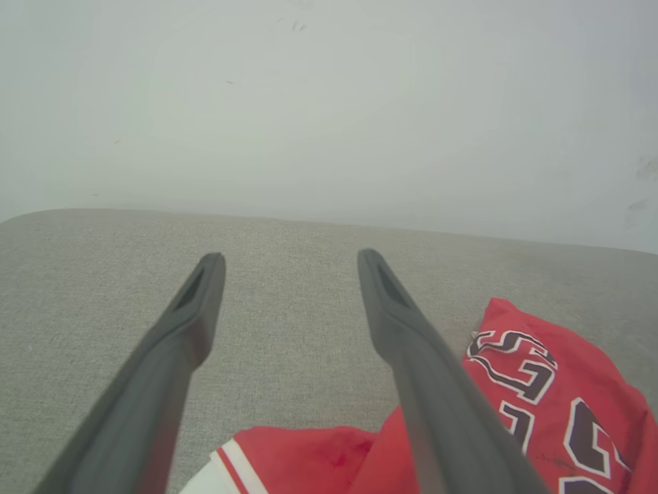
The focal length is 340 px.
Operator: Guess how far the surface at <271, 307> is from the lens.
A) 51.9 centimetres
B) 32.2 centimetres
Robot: B
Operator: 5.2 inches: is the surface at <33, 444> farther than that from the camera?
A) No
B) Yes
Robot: B
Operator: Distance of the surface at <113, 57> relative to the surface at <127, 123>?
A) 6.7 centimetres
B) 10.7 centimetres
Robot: B
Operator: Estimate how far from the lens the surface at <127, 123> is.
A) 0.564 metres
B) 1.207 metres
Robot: A
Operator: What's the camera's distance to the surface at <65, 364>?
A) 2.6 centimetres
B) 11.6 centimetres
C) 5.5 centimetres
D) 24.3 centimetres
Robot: D
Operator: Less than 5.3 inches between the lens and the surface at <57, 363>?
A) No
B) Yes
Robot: A
